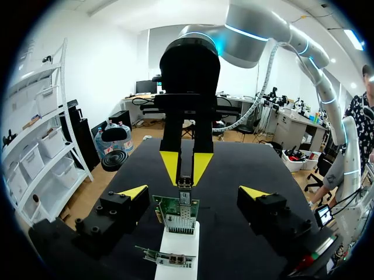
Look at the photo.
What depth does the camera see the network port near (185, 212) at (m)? 0.16
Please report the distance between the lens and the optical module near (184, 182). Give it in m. 0.13
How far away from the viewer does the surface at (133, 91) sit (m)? 2.72
